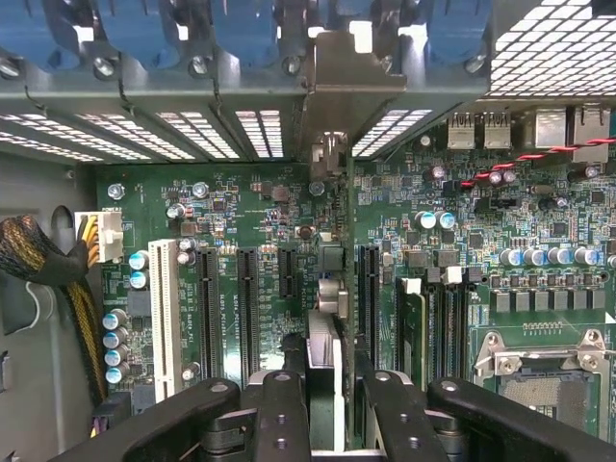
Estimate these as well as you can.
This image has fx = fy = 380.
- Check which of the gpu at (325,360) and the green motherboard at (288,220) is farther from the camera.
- The green motherboard is deeper.
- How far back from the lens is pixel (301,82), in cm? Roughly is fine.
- The camera is 8 cm from pixel (301,82).
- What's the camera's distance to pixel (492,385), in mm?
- Depth: 203 mm.
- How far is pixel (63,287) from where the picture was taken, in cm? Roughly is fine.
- Roughly 17 cm from the viewpoint.
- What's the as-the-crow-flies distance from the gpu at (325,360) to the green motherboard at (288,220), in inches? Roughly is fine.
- About 3 in.
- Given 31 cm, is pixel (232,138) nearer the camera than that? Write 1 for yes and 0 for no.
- 1
